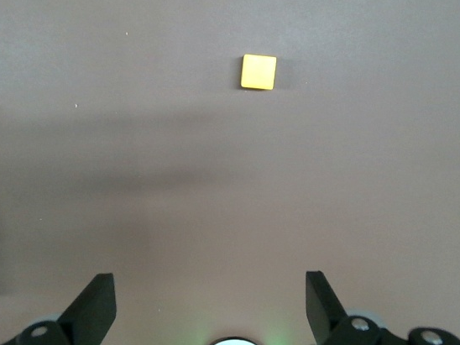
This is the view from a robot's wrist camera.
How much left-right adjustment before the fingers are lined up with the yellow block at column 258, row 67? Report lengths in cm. Estimate: 5.7 cm right.
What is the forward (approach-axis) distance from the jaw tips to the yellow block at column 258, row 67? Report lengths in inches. Approx. 14.8 in.
